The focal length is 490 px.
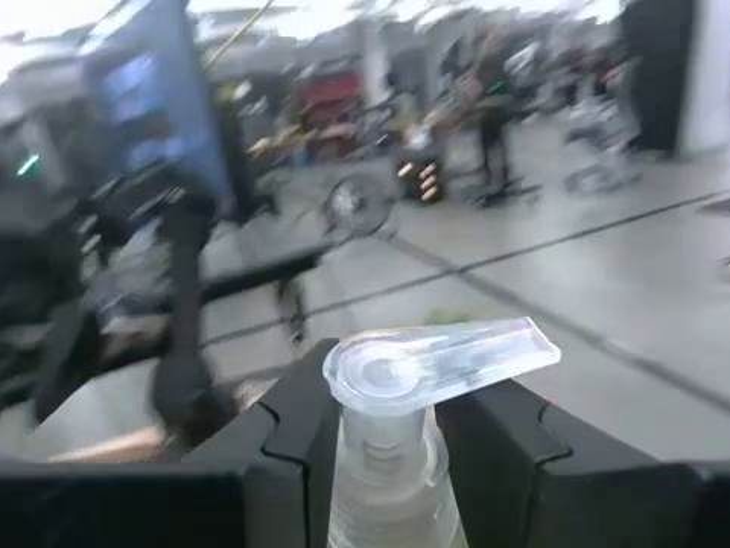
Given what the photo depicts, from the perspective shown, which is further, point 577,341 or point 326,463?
point 577,341

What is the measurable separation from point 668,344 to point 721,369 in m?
0.251

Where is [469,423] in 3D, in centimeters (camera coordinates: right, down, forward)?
(1.7, 2.5, 8.1)

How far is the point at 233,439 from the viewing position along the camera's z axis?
62mm

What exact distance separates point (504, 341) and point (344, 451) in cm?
3.6

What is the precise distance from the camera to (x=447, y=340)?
88 millimetres

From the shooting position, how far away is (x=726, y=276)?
2874mm

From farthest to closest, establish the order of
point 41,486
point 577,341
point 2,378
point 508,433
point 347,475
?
point 577,341 → point 2,378 → point 347,475 → point 508,433 → point 41,486

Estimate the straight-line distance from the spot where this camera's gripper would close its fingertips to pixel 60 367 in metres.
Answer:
0.332

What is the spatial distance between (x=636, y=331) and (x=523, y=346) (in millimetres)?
2730

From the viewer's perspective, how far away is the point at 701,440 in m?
1.755

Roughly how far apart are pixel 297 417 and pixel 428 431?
0.037 metres

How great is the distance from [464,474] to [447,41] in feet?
15.846

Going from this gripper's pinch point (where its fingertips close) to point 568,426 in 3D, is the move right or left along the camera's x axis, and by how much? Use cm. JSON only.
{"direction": "right", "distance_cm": 2.3}

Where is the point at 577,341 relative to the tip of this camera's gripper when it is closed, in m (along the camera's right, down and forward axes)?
(1.053, 0.320, 2.395)

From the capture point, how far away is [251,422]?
0.219ft

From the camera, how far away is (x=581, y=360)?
7.738 feet

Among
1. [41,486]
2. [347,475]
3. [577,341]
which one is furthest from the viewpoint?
[577,341]

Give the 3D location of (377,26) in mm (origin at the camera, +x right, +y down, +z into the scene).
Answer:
(109, -2172, 4329)

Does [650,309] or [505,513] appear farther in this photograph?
[650,309]

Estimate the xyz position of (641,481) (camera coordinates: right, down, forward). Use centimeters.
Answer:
(2.4, 1.8, 4.3)

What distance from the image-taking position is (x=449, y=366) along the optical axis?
85 mm

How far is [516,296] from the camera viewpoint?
3.070 meters

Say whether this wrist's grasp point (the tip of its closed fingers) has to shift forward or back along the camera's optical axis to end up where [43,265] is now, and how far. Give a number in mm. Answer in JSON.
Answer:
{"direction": "forward", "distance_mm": 247}

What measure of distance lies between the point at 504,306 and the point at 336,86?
2.623 m

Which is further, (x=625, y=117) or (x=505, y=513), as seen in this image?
(x=625, y=117)

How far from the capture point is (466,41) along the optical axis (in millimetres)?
4381
